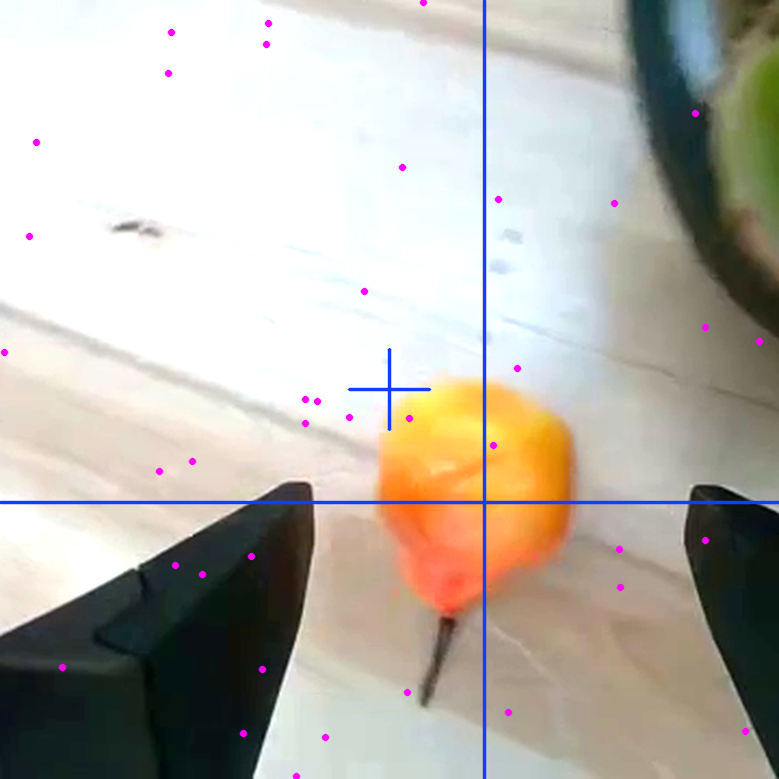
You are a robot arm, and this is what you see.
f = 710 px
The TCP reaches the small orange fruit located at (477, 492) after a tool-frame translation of 0.5 cm to the left, 0.9 cm up and 1.1 cm back.
